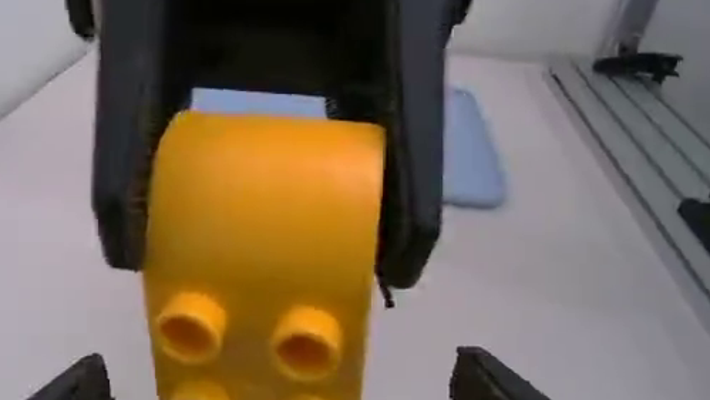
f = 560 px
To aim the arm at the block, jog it 2 millimetres left and 33 millimetres up.
